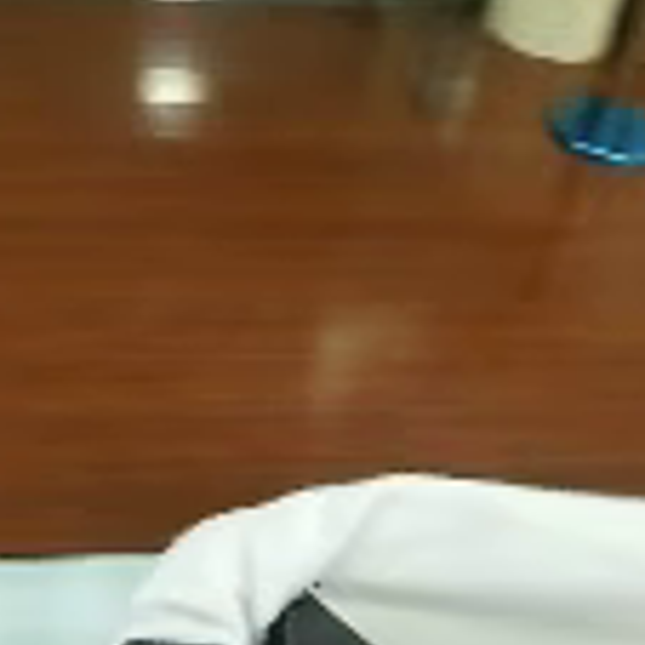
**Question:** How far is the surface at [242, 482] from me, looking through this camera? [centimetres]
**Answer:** 94.6 centimetres from the camera.

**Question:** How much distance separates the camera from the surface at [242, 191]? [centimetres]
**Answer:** The depth is 122.4 centimetres.

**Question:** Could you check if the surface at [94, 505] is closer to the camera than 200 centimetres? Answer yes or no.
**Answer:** Yes

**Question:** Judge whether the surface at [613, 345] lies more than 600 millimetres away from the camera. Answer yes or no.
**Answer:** Yes

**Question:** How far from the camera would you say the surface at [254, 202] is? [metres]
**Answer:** 1.212 metres or so.

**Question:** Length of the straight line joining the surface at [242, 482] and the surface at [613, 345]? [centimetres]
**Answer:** ~35.6 centimetres

